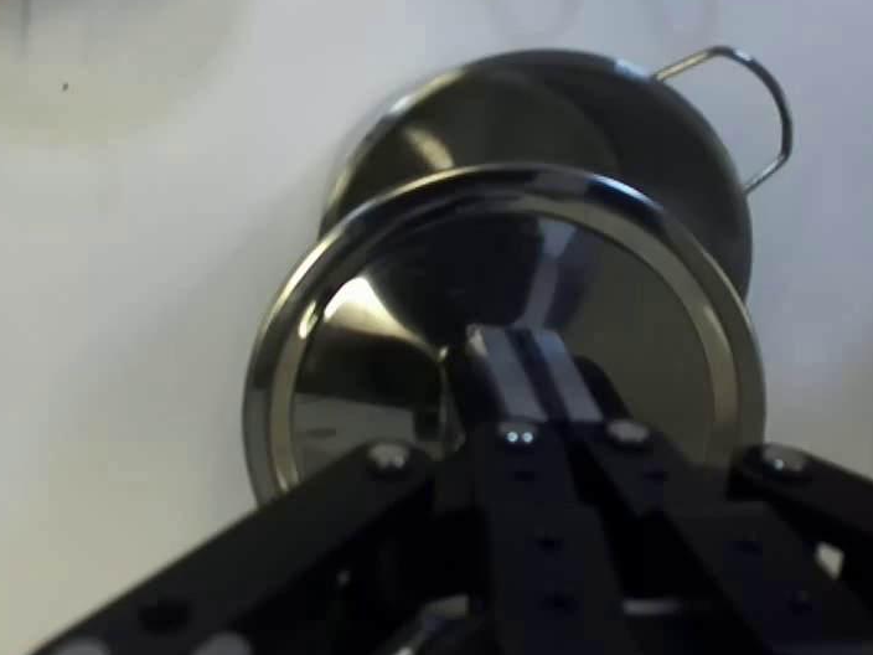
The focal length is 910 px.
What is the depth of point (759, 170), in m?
0.26
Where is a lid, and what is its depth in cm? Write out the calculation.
Pixel: (497, 245)
Endpoints: (256, 342), (739, 301)
Size in pixels = sqrt((739 - 256)^2 + (342 - 301)^2) = 485 px
Actual size: about 9.9 cm
Distance from the camera = focal length * actual size / size in pixels = 910 * 9.9 / 485 = 18.6 cm
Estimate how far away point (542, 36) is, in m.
0.25
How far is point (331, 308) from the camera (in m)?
0.19
